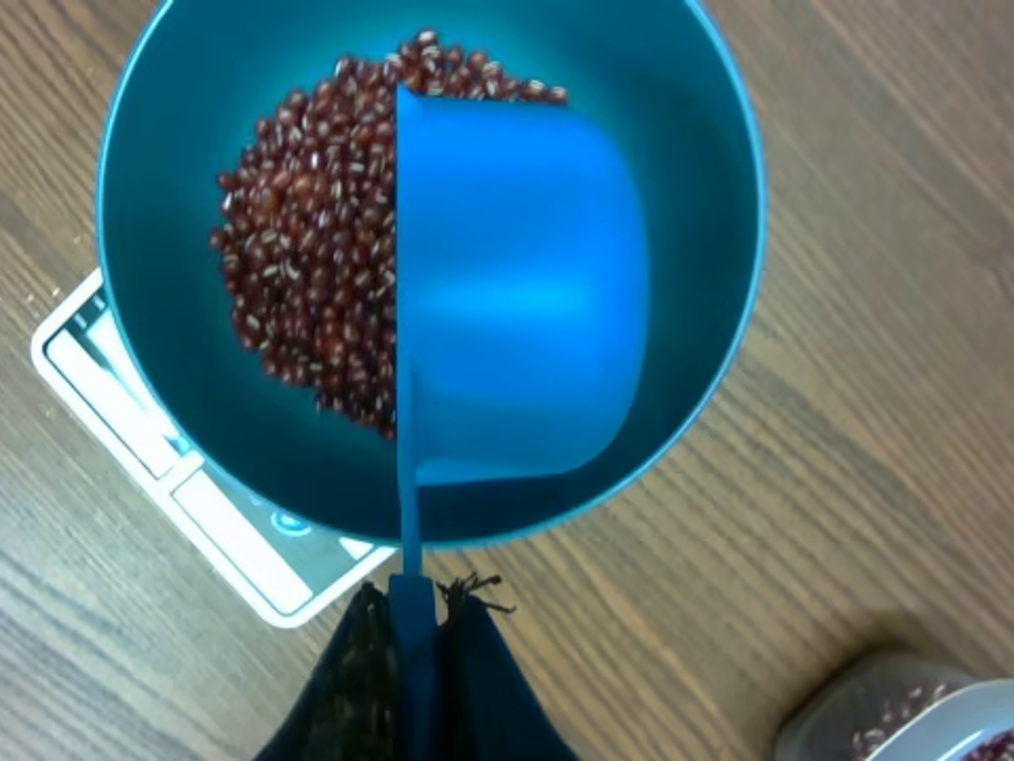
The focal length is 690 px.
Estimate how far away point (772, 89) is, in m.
0.27
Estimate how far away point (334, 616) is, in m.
0.28
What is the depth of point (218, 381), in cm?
20.0
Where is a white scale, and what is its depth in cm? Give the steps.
Position in the image: (290, 567)
Edges: (46, 318), (338, 594)
Span in the image = sqrt((338 - 46)^2 + (594 - 318)^2) = 402 px
Actual span: about 15.3 cm
Distance = focal length * actual span / span in the image = 690 * 15.3 / 402 = 26.3 cm
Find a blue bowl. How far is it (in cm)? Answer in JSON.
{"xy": [634, 53], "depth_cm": 18.8}
